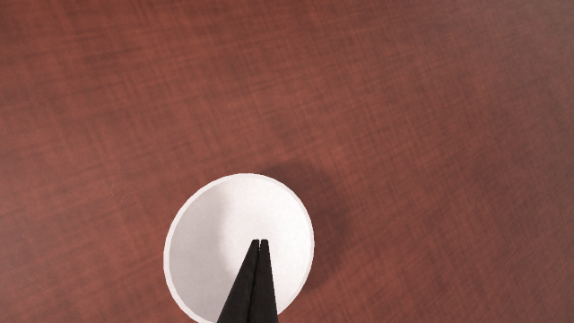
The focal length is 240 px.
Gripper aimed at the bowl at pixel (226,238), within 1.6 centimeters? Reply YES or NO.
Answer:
NO
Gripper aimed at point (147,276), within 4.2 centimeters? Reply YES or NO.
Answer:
NO
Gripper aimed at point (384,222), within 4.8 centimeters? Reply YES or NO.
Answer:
NO
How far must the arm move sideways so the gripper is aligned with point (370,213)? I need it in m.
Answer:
Measured sideways from the fingers, the position of point (370,213) is 0.10 meters to the right.
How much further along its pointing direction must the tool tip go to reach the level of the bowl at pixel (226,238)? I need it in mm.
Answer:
The approach-axis offset between the TCP and the bowl at pixel (226,238) is 48 millimeters.
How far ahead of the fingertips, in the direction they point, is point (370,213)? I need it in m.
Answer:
The approach depth from the fingertips to point (370,213) is about 0.10 meters.
